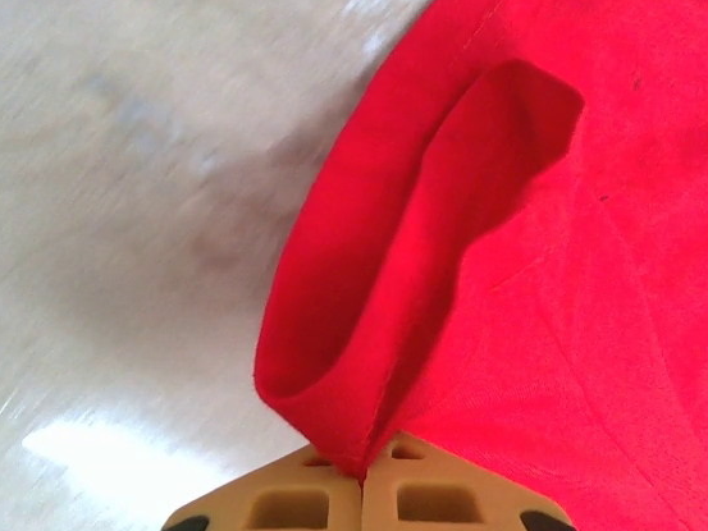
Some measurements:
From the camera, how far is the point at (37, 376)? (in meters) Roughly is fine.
0.10 meters
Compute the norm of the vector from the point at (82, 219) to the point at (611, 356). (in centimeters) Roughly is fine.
15 centimeters
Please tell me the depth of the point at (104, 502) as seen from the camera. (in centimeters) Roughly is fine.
11 centimeters
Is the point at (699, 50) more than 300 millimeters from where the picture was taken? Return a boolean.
False
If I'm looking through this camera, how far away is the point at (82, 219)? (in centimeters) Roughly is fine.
9 centimeters
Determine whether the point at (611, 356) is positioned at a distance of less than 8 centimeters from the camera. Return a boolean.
False
